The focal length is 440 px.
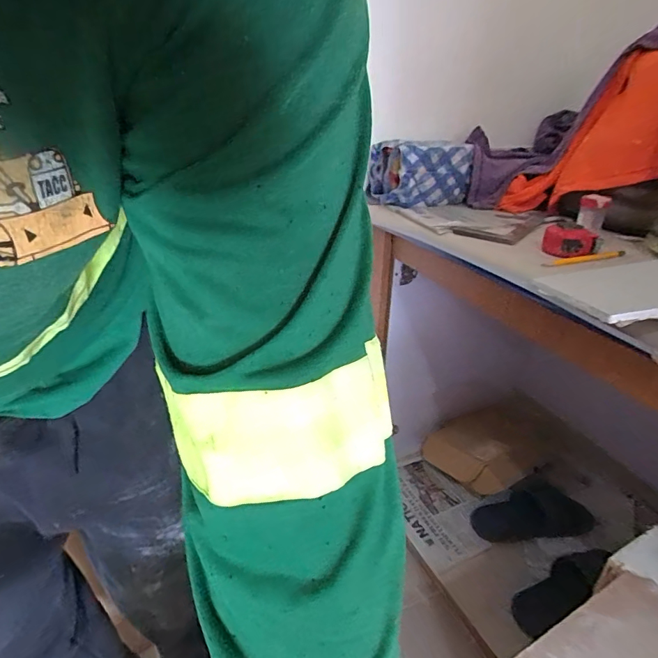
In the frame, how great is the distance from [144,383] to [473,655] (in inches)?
34.31

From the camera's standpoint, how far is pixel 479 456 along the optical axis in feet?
3.623

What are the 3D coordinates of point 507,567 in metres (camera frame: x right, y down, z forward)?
(0.385, 0.512, 0.945)

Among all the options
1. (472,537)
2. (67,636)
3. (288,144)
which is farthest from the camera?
(472,537)

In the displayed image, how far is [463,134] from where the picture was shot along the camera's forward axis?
1.025 meters

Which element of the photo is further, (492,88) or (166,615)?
(492,88)

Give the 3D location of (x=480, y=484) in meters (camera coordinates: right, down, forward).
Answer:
(0.378, 0.388, 1.093)

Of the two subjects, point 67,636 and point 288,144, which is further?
point 67,636

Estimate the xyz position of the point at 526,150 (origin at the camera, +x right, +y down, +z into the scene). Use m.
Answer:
(0.501, -0.451, 1.111)

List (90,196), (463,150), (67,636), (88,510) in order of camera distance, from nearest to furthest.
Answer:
(90,196)
(88,510)
(67,636)
(463,150)

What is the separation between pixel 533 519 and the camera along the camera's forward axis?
1017mm

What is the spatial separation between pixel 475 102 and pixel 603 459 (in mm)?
921

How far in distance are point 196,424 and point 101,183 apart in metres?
0.104

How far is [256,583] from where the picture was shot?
18.4cm

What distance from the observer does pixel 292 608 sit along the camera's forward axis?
0.179m

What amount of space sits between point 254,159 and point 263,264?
36mm

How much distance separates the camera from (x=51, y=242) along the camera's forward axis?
183mm

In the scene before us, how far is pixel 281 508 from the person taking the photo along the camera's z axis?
0.174 meters

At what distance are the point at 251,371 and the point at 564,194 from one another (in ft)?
2.711

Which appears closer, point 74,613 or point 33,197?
point 33,197

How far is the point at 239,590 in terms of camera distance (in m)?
0.187

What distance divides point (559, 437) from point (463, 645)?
2.011 feet

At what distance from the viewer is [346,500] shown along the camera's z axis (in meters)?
0.183
